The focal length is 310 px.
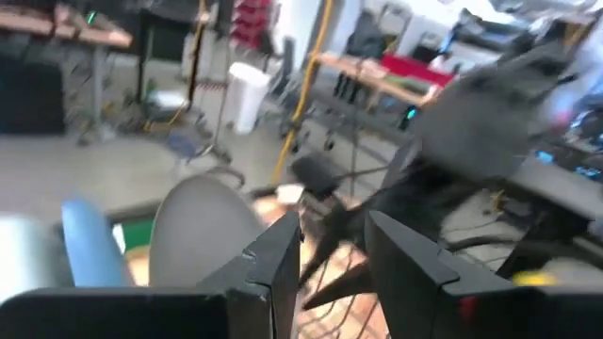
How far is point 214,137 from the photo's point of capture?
2951 mm

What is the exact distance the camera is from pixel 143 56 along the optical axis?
2.679 m

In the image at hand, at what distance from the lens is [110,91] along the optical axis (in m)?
2.982

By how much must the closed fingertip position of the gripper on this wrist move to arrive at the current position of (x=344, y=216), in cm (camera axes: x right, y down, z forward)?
(2.4, 1.8, 14.9)

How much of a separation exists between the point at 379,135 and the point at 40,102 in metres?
2.422

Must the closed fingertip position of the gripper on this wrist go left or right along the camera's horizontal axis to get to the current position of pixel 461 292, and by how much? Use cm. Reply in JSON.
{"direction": "right", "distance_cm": 1.8}

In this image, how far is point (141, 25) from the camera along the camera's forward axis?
2561mm

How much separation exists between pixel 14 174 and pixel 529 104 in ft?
7.740

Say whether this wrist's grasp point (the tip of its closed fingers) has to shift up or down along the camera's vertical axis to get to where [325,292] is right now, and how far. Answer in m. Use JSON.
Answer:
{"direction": "down", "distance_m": 0.088}

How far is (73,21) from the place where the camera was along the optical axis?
1963 millimetres

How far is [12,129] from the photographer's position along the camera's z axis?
2.000 meters

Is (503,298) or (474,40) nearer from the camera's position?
(503,298)

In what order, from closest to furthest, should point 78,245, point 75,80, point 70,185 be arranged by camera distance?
point 78,245 → point 70,185 → point 75,80

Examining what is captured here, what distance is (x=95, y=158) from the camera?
2091 millimetres

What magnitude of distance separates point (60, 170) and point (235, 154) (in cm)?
127.7

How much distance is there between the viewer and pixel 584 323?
3.7 centimetres

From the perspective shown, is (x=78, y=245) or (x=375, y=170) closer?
(x=78, y=245)

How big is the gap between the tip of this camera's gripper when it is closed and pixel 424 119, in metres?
0.115

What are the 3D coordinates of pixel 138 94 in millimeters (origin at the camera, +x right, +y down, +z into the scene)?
(-1520, -713, 2779)

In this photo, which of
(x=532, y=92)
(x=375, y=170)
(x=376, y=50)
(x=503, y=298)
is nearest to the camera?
(x=503, y=298)

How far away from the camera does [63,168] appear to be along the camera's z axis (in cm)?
190.0

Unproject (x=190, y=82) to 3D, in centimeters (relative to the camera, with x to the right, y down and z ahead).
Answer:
(-110.3, -87.8, 296.8)

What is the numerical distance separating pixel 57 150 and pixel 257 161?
4.806ft

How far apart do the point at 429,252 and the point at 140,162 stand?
248.1 centimetres

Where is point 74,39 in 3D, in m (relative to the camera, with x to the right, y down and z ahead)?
(-1.431, -0.833, 1.886)

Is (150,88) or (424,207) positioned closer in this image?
(424,207)

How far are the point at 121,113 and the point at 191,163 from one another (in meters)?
0.949
